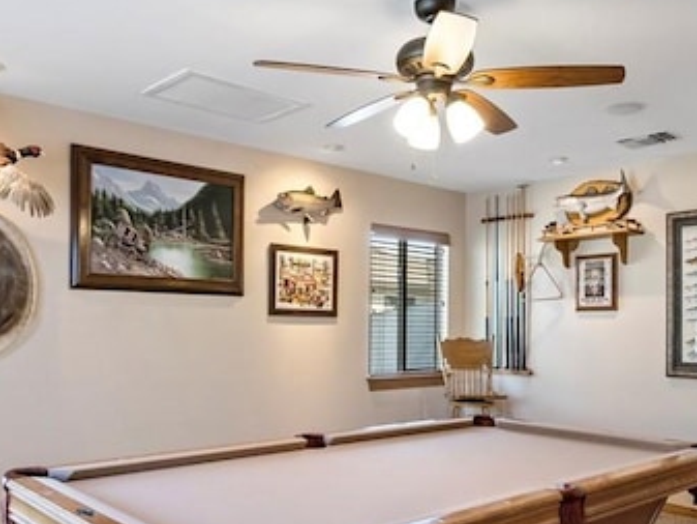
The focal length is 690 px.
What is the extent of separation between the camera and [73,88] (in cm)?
367

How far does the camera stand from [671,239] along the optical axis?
4.60m

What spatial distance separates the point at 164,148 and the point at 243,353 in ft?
4.46

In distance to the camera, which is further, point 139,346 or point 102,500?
point 139,346

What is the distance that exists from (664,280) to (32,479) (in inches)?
159

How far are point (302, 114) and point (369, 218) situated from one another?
1519 mm

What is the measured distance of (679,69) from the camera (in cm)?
314

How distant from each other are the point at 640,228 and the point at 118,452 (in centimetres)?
365

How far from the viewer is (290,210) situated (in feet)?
15.8

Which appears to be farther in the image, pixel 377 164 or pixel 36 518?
pixel 377 164

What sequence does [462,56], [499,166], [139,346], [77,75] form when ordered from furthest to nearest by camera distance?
[499,166], [139,346], [77,75], [462,56]

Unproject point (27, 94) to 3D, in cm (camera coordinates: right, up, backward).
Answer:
(-164, 85, -379)

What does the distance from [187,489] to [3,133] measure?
2531 mm

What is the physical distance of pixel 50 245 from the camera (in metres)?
3.89

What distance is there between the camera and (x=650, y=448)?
2.71m

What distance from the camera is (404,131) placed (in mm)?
2552

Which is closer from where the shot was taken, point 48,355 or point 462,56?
point 462,56

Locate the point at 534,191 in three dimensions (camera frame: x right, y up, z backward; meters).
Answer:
(1.51, 0.56, -5.59)

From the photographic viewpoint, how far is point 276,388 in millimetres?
4697

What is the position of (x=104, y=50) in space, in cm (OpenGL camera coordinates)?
(-105, 90, -317)

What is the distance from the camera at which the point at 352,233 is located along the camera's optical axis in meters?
5.23

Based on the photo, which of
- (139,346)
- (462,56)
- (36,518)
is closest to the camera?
(36,518)

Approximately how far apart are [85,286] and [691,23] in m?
3.24
